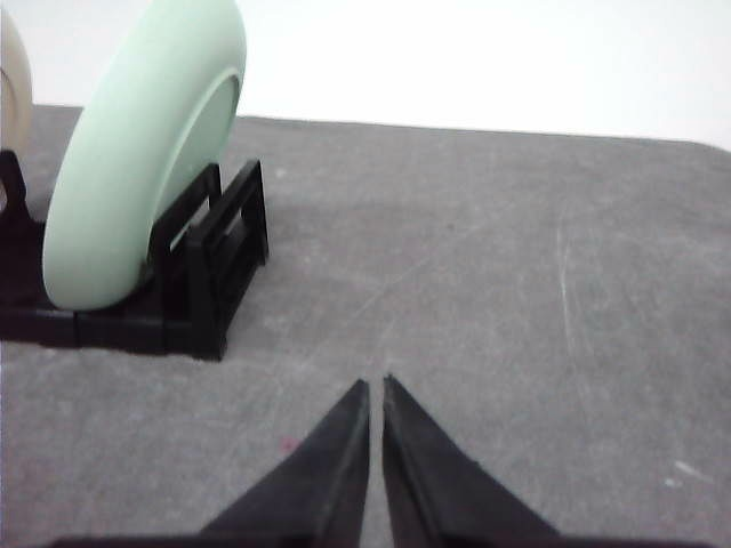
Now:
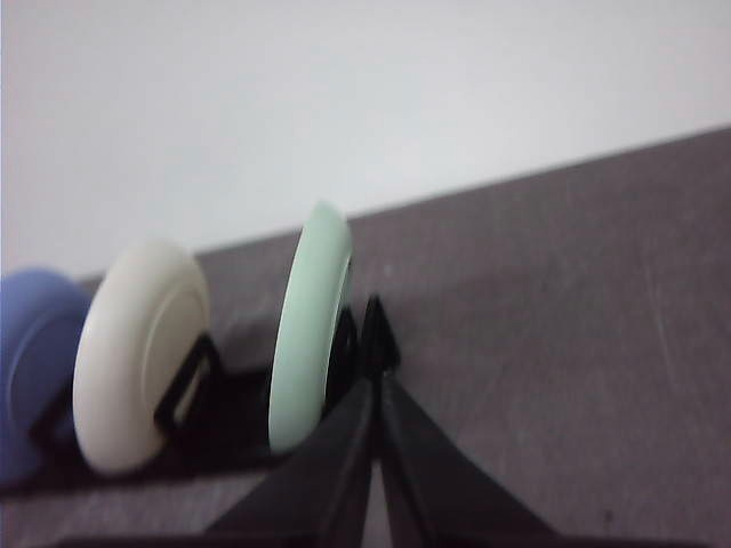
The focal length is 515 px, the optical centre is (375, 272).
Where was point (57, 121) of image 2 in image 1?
out of view
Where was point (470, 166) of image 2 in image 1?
[399, 101]
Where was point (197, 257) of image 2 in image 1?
[48, 110]
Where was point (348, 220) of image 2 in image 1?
[249, 116]
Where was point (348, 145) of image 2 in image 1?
[271, 31]
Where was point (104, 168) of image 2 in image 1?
out of view
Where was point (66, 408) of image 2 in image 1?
out of view
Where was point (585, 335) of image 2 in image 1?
[484, 277]
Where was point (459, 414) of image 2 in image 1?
[322, 327]
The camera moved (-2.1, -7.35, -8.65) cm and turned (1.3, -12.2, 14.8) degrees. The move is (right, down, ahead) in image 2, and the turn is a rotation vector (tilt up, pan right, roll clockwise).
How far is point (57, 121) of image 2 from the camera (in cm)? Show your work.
In image 1: out of view, so can't triangulate
Depth by eye ≈ 77.1 cm
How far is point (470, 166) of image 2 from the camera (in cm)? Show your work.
In image 1: (399, 101)
Lens distortion: small
With the camera's turn undone = (399, 101) rotated by (-1.3, 12.2, -14.8) degrees = (465, 95)
Parallax in y = 95 − 166 = -71 px
Pixels from centre = 95 − 272 = -177 px
Depth = (focal length × move down − pixels from centre × move ahead) / parallax = (515 × (-7.35) − (-177) × (-8.65)) / (-71) = (-3785.25 − 1531.05) / (-71) = -5316.3 / (-71) = 74.9 cm
